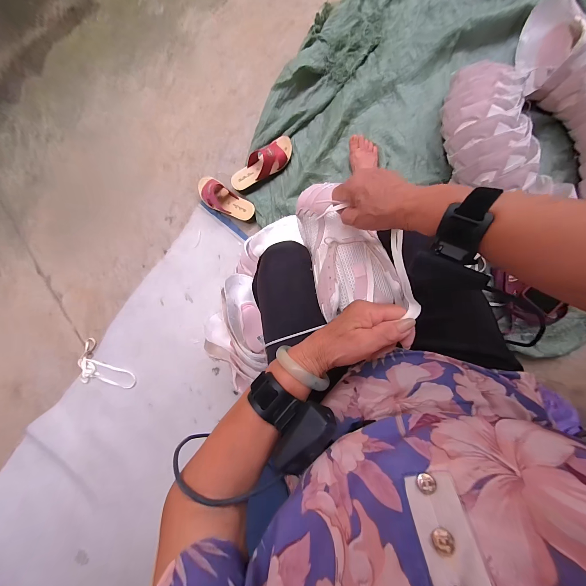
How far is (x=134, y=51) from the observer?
95.2cm

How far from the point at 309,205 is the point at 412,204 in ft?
0.626

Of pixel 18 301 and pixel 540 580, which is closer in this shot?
pixel 540 580

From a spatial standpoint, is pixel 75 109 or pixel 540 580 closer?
pixel 540 580

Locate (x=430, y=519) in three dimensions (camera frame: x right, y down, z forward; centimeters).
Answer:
(9.1, 15.0, 16.8)

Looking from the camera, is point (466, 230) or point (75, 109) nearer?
point (466, 230)

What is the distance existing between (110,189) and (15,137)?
20.09 inches

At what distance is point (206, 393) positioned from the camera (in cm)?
82.3

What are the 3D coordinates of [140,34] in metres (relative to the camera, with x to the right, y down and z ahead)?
(-0.576, -0.980, 0.956)

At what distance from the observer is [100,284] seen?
0.895 meters

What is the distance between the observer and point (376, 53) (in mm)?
782

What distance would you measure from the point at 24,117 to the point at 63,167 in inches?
12.01

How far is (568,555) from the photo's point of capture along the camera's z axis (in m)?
0.130

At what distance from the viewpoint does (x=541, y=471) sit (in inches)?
6.30

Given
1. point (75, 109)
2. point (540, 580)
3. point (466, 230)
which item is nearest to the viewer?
point (540, 580)

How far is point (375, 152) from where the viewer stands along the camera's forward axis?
744 mm

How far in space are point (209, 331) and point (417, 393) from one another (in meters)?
0.450

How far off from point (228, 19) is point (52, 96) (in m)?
0.773

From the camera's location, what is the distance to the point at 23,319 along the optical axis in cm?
92.3

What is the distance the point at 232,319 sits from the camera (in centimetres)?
56.5

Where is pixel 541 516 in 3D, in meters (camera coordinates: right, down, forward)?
(0.142, 0.127, 0.144)

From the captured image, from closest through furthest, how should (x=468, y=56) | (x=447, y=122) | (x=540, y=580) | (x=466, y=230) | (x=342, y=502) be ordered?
(x=540, y=580)
(x=342, y=502)
(x=466, y=230)
(x=447, y=122)
(x=468, y=56)

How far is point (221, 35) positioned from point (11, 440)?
1.662 m
